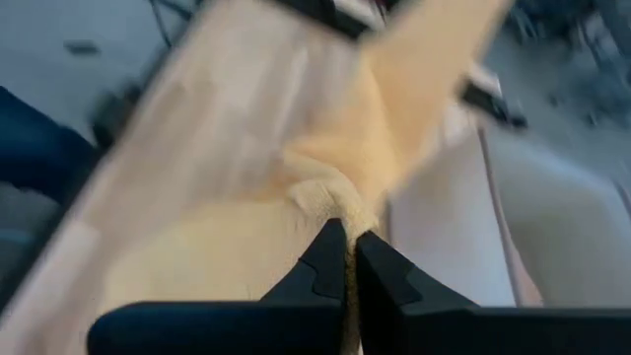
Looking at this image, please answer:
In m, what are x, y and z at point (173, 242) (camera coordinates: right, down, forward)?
(-0.173, 0.077, 0.383)

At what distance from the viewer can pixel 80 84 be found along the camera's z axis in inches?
49.34

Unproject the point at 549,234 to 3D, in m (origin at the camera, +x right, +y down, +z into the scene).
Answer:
(0.407, 0.098, 0.552)

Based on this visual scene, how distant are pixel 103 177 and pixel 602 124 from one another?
4265 millimetres

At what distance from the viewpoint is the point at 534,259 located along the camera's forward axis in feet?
1.86

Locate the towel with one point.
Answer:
(345, 216)

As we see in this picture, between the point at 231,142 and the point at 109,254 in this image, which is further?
the point at 231,142

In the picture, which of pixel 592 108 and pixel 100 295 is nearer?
pixel 100 295

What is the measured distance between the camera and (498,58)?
2941 mm

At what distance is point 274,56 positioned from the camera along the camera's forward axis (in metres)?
0.60

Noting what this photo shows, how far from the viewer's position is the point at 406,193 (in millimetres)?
514

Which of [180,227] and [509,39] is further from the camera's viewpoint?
[509,39]

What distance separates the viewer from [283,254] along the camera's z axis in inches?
16.71

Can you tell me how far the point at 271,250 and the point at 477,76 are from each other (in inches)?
29.92

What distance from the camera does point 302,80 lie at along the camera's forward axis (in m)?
0.60

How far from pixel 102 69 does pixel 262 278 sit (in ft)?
4.46

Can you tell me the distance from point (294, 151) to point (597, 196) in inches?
19.01

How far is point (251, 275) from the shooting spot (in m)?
0.40
